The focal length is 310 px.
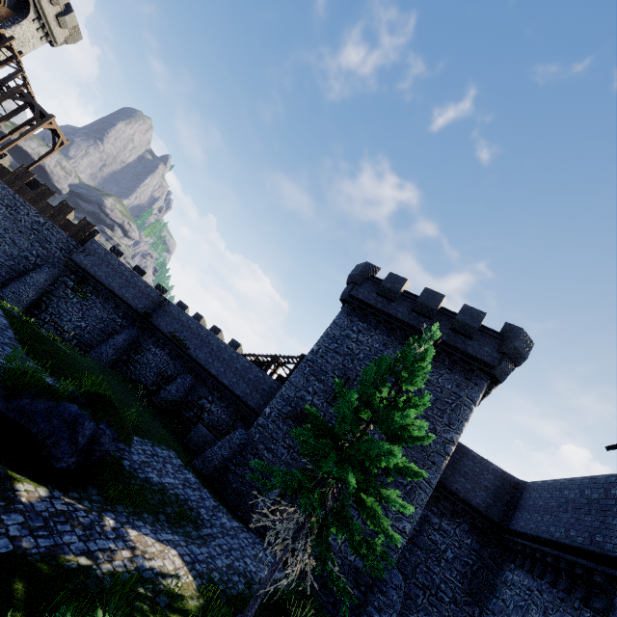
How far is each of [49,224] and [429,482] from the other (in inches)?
1375

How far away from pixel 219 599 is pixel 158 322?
23.7m

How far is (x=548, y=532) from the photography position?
1166 centimetres

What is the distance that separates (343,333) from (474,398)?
27.6 feet

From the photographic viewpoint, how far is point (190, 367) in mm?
25719

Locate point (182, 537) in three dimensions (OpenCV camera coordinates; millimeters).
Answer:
(-4365, 7944, 10703)

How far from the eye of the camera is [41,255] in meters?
26.7

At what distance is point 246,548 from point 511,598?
11.2m

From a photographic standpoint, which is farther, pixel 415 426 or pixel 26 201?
pixel 26 201

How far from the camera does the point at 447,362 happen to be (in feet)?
59.9

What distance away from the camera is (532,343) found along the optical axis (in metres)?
17.5

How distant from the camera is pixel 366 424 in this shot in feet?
33.0

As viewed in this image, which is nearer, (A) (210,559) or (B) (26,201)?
(A) (210,559)

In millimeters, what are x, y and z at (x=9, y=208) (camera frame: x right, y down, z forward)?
(-25213, -8404, 25984)

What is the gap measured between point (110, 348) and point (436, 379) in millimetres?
26481

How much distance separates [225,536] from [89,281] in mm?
25052

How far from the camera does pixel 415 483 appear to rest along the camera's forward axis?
15.5m

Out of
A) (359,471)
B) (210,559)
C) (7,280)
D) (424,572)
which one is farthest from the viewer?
(7,280)

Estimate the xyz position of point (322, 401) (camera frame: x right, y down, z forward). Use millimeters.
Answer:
(843, 5612, 18609)

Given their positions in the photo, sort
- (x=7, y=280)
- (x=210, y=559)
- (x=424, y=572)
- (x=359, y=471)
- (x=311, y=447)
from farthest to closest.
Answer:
(x=7, y=280) > (x=424, y=572) > (x=210, y=559) > (x=359, y=471) > (x=311, y=447)

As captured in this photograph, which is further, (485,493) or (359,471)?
(485,493)

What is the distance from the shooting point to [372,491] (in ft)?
26.5

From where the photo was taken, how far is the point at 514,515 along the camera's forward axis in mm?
15297
